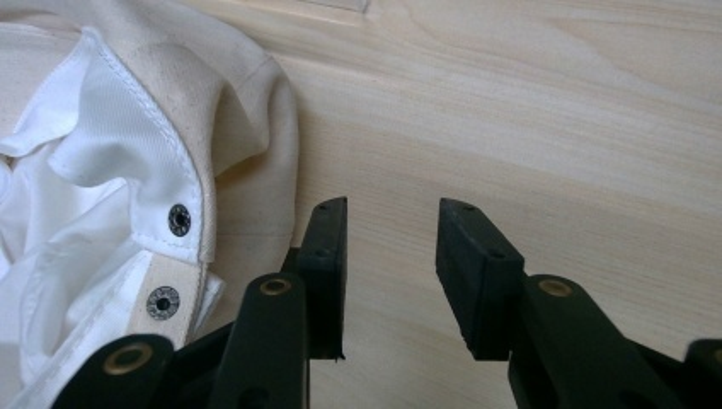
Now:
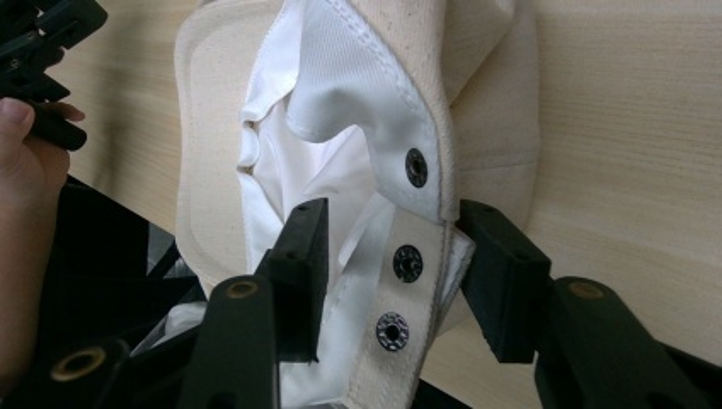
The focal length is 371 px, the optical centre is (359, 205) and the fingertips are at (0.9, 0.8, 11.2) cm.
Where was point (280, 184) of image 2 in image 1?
[26, 228]
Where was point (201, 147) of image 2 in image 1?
out of view
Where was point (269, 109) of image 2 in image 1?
[36, 148]
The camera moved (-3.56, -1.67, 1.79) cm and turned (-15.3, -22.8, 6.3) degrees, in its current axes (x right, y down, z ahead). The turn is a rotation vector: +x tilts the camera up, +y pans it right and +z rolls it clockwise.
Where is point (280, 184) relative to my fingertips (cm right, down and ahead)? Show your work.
Same point in image 1: (26, 228)
Lens distortion: small
Corrected for the turn = (26, 228) rotated by (15.3, 22.8, -6.3) degrees = (228, 155)
Parallax in x = 228 − 280 = -52 px
Pixels from centre = 228 − 359 = -131 px
Depth = (focal length × move right − pixels from centre × move ahead) ÷ parallax = (371 × (-3.56) − (-131) × 1.79) ÷ (-52) = (-1320.76 − (-234.49)) ÷ (-52) = -1086.27 ÷ (-52) = 20.9 cm
Right of the camera = (x − centre x) × depth ÷ focal length = (280 − 359) × 20.9 ÷ 371 = -4.5 cm
Down from the camera = (y − centre y) × depth ÷ focal length = (184 − 205) × 20.9 ÷ 371 = -1.2 cm
Offset = (right, down, depth) − fingertips = (-4.5, -1.2, 20.9) − (0.9, 0.8, 11.2) = (-5.4, -2.0, 9.7) cm
If I closed now, would that point be between the fingertips? no
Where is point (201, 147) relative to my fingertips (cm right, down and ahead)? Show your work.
Same point in image 1: out of view, so can't triangulate
Depth by eye ≈ 27.1 cm
Right of the camera = (x − centre x) × depth ÷ focal length = (201 − 359) × 27.1 ÷ 371 = -11.5 cm
Down from the camera = (y − centre y) × depth ÷ focal length = (147 − 205) × 27.1 ÷ 371 = -4.2 cm
Offset = (right, down, depth) − fingertips = (-11.5, -4.2, 27.1) − (0.9, 0.8, 11.2) = (-12.4, -5.0, 15.9) cm
If I closed now, would that point be between the fingertips? no
